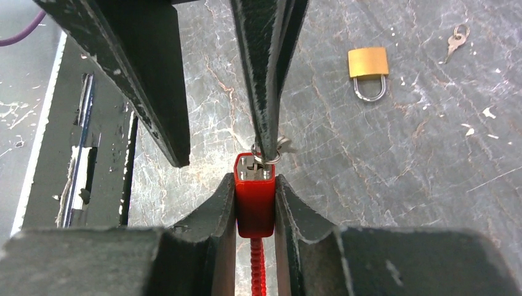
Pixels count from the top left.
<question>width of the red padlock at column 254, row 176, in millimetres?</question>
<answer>17 mm</answer>
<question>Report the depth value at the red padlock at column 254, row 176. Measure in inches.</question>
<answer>4.6 in</answer>
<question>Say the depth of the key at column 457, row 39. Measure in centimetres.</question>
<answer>26.6 cm</answer>
